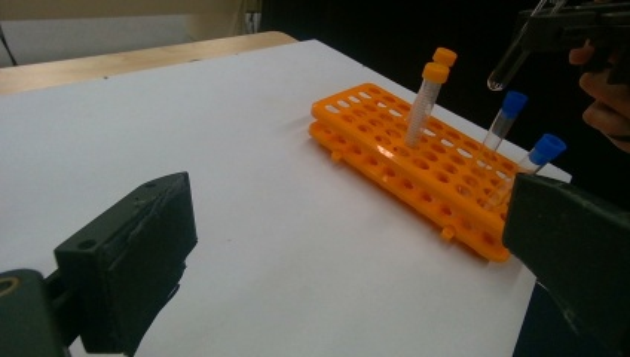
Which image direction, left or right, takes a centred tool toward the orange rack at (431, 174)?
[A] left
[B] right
[B]
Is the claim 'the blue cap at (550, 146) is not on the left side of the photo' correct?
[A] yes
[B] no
[A]
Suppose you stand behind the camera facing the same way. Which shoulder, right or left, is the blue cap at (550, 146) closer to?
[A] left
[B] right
[B]
